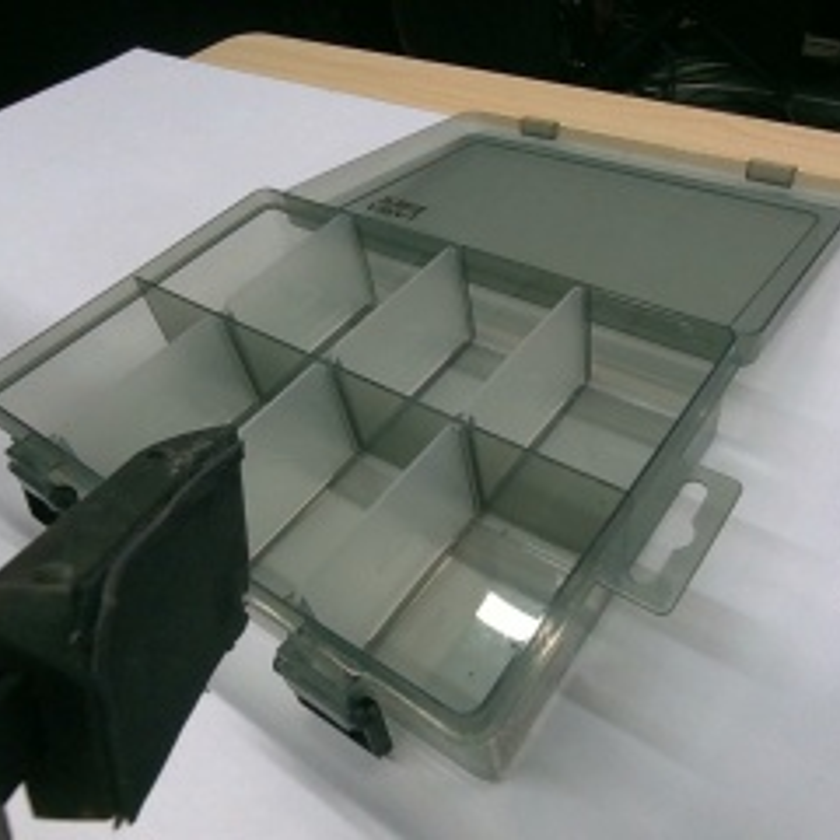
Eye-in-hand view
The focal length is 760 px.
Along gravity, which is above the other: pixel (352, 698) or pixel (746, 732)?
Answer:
pixel (352, 698)
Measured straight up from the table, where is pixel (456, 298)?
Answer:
roughly 2.4 cm
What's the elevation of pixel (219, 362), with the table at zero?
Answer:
roughly 2.7 cm
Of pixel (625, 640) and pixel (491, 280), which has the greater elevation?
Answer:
pixel (491, 280)
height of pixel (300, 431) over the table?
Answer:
roughly 2.8 cm
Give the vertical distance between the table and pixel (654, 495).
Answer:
roughly 3.7 cm
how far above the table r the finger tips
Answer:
roughly 9.5 cm
